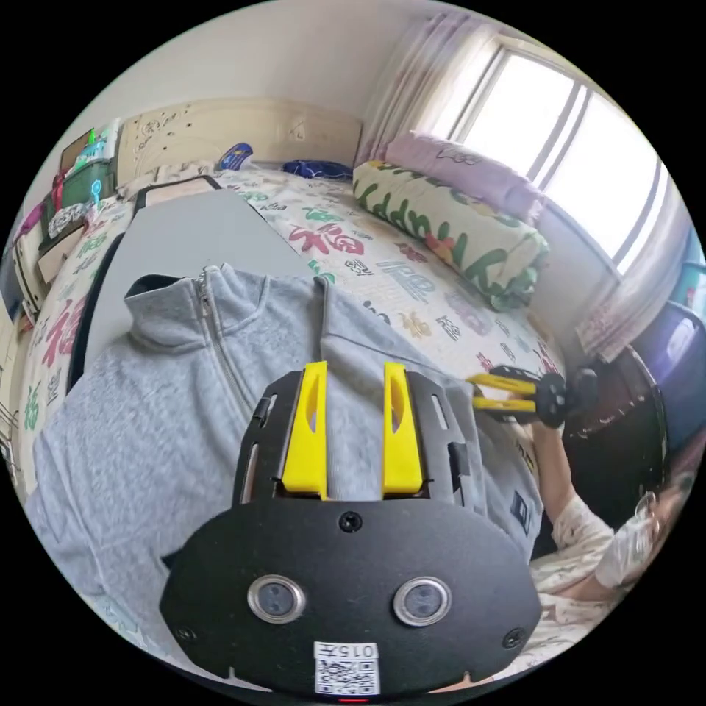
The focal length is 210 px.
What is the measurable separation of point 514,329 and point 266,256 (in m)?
0.768

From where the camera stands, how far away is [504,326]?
0.567 m

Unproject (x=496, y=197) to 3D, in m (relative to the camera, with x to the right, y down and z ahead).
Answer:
(0.476, -0.561, 0.479)

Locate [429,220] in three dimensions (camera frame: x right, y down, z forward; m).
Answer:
(0.252, -0.493, 0.608)

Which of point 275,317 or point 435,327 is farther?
point 435,327

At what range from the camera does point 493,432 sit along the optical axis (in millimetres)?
301

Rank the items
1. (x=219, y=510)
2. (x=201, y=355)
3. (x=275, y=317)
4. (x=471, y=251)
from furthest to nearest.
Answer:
1. (x=471, y=251)
2. (x=275, y=317)
3. (x=201, y=355)
4. (x=219, y=510)

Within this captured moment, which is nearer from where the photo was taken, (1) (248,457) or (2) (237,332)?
(1) (248,457)

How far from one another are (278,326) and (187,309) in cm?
12.0

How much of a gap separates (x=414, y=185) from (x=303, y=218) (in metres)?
0.465

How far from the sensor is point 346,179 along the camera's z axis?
1125 millimetres

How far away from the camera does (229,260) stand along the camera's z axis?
1.054ft

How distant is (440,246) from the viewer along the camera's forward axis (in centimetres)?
63.6

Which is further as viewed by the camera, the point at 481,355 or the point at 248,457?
the point at 481,355

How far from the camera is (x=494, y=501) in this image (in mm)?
218

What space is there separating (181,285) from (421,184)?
85.8 centimetres

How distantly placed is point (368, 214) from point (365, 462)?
36.30 inches

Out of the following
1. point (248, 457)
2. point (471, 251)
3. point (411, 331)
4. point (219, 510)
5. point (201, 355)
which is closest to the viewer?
point (248, 457)

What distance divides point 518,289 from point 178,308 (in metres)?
0.879

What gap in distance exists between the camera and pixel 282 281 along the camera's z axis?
0.298 m

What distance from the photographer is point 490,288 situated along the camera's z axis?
0.561 meters

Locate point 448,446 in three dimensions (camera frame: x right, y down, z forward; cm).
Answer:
(3.6, 3.4, 7.4)

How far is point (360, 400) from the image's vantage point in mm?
244
